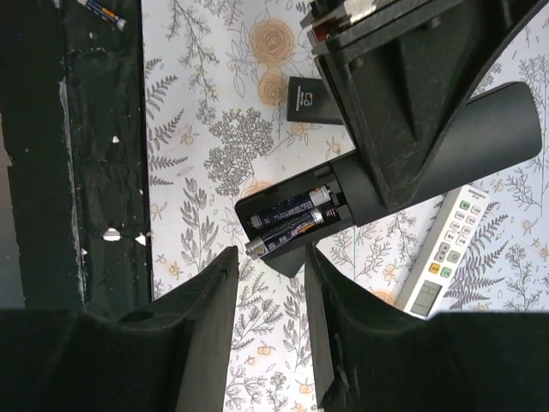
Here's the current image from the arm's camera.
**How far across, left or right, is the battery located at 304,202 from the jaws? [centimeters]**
From here, 1.6 cm to the right.

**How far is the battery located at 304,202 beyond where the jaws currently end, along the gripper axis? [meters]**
0.030 m ahead.

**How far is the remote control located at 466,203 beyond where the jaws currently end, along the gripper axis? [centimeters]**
13.7 cm in the pointing direction.

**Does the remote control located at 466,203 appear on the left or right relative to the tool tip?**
That's right.

